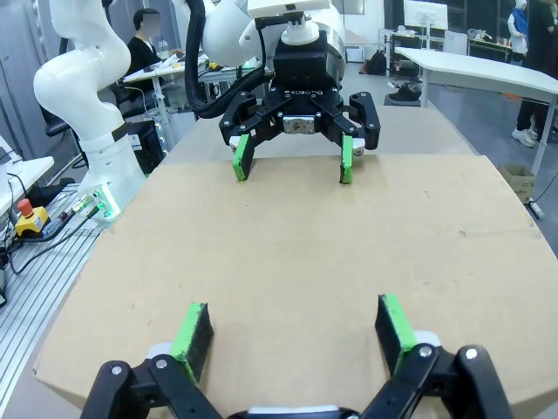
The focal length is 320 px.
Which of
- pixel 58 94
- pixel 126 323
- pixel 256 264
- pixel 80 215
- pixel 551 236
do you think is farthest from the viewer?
pixel 551 236

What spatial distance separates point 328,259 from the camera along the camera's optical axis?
0.591 feet

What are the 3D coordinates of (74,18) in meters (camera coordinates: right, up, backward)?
(-0.380, 0.370, -0.410)

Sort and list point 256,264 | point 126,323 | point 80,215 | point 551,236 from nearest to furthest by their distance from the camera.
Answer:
point 126,323, point 256,264, point 80,215, point 551,236

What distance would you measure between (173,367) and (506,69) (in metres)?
2.03

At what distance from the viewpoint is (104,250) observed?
0.654 ft

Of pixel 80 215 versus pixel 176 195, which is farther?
pixel 80 215

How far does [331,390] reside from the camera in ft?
0.39

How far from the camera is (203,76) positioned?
5.989 ft

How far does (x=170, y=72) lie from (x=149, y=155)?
0.59 meters

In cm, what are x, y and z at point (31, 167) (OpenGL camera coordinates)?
(-79.1, 16.2, -77.6)

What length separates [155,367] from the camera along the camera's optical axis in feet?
0.30

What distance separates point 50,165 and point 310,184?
92.6 cm

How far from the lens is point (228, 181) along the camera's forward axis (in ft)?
0.87

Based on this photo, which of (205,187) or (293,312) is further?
(205,187)

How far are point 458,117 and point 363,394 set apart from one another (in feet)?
12.50

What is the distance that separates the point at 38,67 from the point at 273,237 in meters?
3.35

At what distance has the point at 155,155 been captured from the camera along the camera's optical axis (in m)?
2.12

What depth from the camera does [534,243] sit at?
0.17m

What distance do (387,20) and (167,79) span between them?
494.3cm

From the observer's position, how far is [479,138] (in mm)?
2647

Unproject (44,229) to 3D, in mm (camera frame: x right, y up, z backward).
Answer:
(-595, -28, -644)

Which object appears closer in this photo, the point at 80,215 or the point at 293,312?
the point at 293,312
